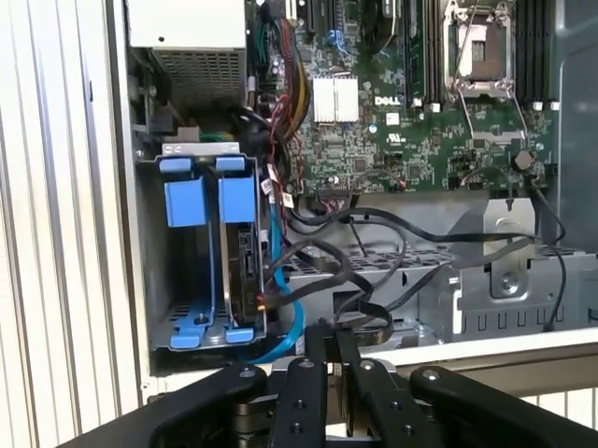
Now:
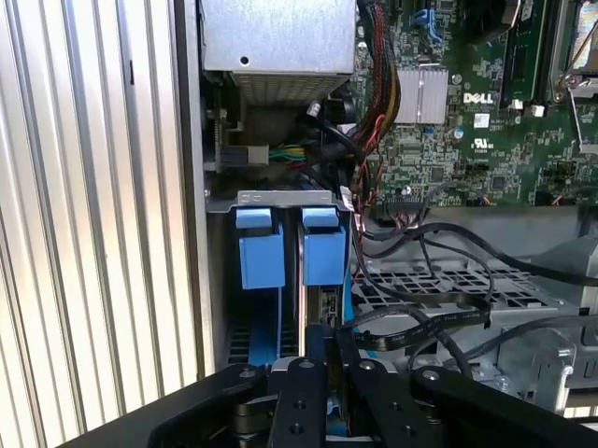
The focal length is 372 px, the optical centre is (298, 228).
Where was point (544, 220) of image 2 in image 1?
[461, 205]
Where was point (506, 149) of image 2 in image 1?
[417, 142]
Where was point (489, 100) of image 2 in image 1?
[396, 102]
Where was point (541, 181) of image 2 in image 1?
[451, 169]
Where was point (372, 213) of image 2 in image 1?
[308, 203]
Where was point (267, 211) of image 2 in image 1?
[188, 160]
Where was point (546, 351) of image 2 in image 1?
[445, 287]
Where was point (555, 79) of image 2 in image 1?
[448, 84]
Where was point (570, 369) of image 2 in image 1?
[459, 292]
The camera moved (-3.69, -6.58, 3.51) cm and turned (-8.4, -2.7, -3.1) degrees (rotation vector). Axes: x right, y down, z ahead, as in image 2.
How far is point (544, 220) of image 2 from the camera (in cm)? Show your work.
In image 1: (461, 205)
Lens distortion: small
Without the rotation = (461, 205) rotated by (8.4, 2.7, 3.1) degrees = (488, 158)
Parallax in y = 158 - 220 = -62 px
Pixels from centre = 158 - 228 = -70 px
Depth = (focal length * move down - pixels from centre * move ahead) / parallax = (372 * (-6.58) - (-70) * 3.51) / (-62) = (-2447.76 - (-245.7)) / (-62) = -2202.06 / (-62) = 35.5 cm
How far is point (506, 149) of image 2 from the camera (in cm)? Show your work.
In image 1: (417, 142)
Lens distortion: small
Without the rotation = (417, 142) rotated by (8.4, 2.7, 3.1) degrees = (449, 88)
Parallax in y = 88 - 149 = -61 px
Pixels from centre = 88 - 228 = -140 px
Depth = (focal length * move down - pixels from centre * move ahead) / parallax = (372 * (-6.58) - (-140) * 3.51) / (-61) = (-2447.76 - (-491.4)) / (-61) = -1956.36 / (-61) = 32.1 cm
